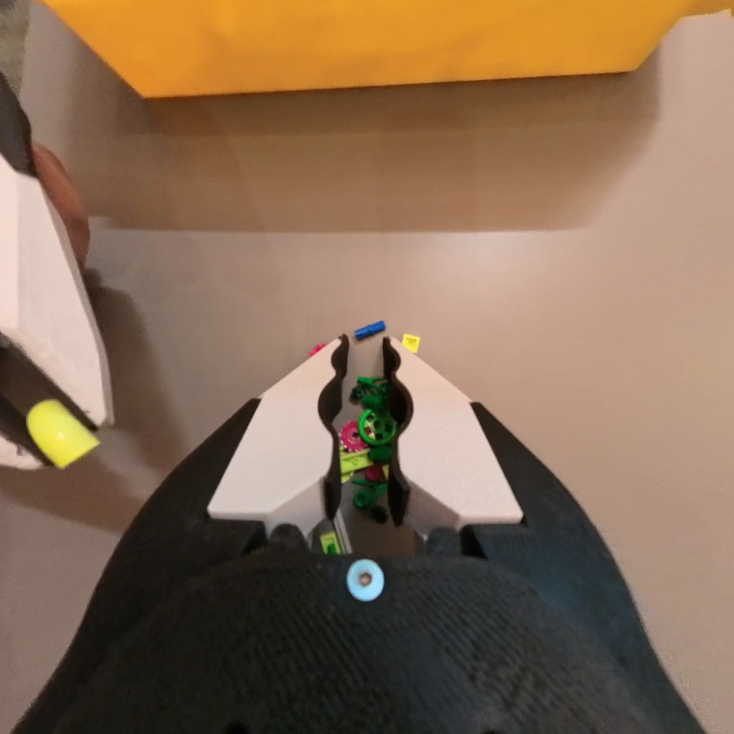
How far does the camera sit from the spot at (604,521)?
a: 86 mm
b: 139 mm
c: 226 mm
b

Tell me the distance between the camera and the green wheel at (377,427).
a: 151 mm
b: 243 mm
a

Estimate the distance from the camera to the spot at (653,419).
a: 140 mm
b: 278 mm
a

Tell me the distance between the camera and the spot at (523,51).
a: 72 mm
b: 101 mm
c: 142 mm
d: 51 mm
c

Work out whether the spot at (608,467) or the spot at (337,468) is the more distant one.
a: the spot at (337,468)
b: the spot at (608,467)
b

